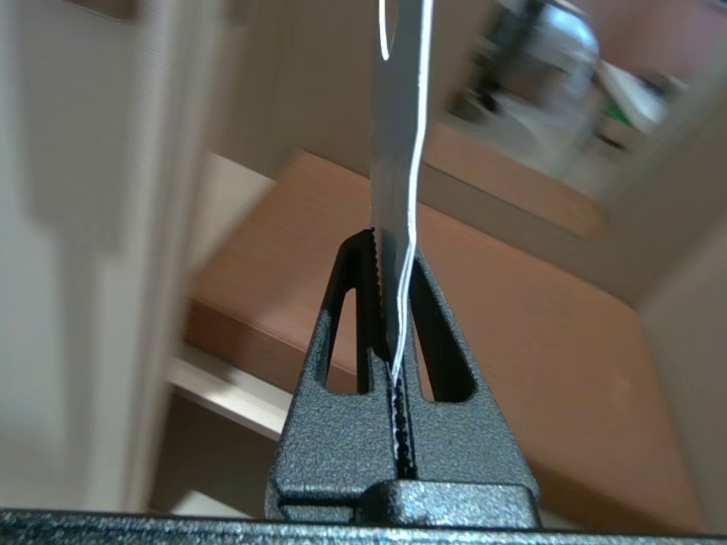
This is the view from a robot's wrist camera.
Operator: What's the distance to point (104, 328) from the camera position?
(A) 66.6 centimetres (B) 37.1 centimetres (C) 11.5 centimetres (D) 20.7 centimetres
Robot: B
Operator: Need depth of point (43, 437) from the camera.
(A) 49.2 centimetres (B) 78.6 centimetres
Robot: A
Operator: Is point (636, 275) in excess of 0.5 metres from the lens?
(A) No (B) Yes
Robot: B
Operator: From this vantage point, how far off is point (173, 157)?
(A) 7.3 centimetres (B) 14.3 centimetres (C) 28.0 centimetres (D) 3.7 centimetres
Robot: C
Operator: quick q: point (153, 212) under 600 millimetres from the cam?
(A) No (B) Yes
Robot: B
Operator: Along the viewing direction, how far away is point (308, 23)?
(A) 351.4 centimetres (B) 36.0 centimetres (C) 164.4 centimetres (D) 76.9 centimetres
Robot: D
